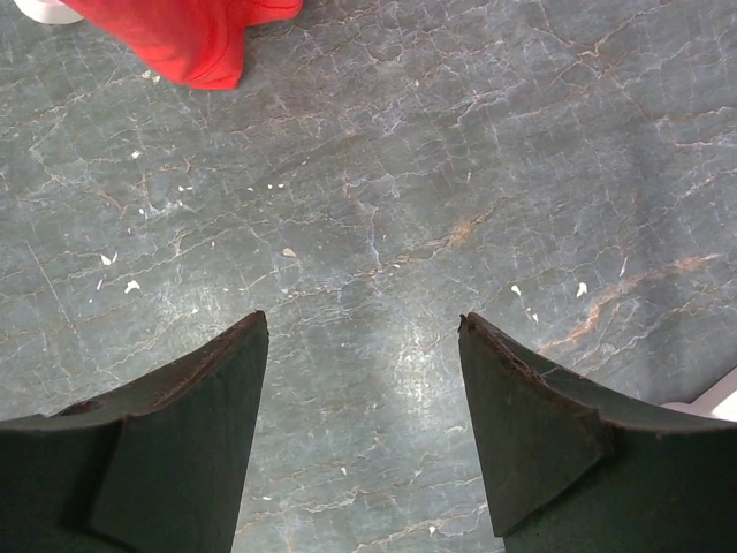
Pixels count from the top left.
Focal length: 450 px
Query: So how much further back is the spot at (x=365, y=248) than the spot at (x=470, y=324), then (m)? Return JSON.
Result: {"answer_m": 0.174}
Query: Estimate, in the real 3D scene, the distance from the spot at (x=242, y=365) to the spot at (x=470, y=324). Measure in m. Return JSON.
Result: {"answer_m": 0.068}
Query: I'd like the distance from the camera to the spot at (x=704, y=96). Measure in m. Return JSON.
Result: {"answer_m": 0.310}
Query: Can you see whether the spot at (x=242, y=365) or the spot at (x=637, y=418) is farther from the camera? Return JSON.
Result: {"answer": "spot at (x=242, y=365)"}
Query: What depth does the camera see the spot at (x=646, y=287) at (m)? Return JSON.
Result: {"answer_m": 0.319}
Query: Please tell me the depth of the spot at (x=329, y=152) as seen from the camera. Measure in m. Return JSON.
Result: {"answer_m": 0.307}
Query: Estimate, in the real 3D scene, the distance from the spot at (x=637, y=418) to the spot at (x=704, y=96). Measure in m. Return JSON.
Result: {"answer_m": 0.343}
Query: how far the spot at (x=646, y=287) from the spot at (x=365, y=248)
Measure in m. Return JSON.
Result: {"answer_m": 0.203}
